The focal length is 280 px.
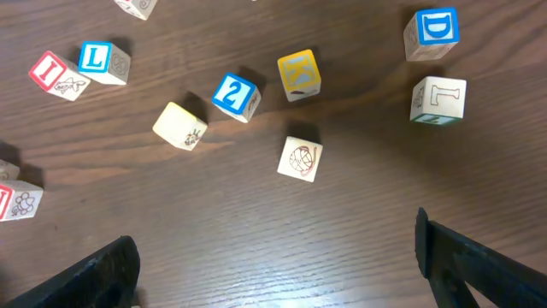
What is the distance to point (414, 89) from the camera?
240mm

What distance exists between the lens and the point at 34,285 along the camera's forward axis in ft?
0.878

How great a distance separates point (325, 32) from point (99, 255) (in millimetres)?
257

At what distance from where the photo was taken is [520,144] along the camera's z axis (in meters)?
0.234

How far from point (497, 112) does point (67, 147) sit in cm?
40.8

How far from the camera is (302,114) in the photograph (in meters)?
0.257

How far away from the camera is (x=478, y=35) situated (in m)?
0.248

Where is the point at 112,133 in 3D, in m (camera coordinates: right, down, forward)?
(-0.159, -0.020, 0.277)

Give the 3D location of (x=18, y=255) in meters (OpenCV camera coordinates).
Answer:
(-0.251, 0.103, 0.273)

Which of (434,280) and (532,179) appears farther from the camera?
(532,179)

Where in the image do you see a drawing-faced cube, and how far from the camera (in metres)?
[301, 158], 0.222 metres

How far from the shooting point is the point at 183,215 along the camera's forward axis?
259 millimetres

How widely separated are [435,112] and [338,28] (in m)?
0.118

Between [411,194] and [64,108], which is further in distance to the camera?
[64,108]

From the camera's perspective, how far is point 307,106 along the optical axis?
0.258m

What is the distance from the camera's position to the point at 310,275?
24.0cm

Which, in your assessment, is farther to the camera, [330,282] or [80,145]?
[80,145]

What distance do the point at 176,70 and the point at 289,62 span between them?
0.390ft
